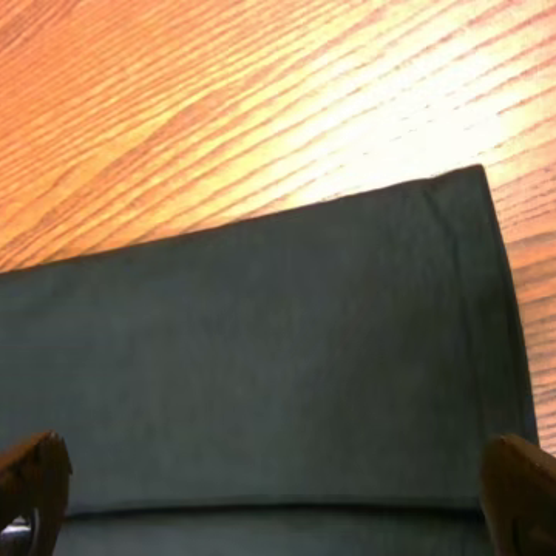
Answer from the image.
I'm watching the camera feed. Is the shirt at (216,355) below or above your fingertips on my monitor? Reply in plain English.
In the photo, the shirt at (216,355) is above the fingertips.
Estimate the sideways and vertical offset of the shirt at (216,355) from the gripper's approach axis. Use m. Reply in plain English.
The in-plane displacement from the gripper axis to the shirt at (216,355) amounts to 0.033 meters to the left and 0.086 meters down.
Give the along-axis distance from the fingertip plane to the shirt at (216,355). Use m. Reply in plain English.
The along-axis distance from the fingertips to the shirt at (216,355) works out to 0.165 meters.
